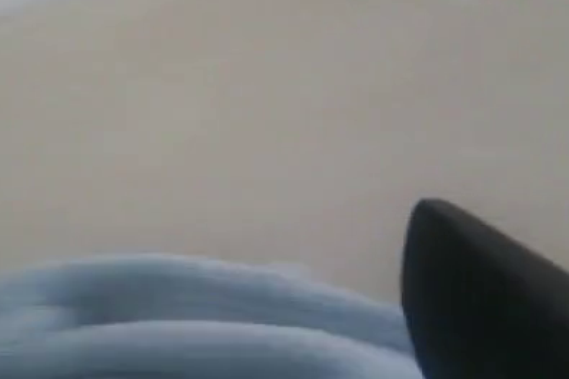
Ignoring sideways offset, the towel at <185, 363> is ahead of the fingertips along the tool axis by 0.155 m.
To line the gripper up with the towel at <185, 363> in its own frame, it must move 0.150 m down.
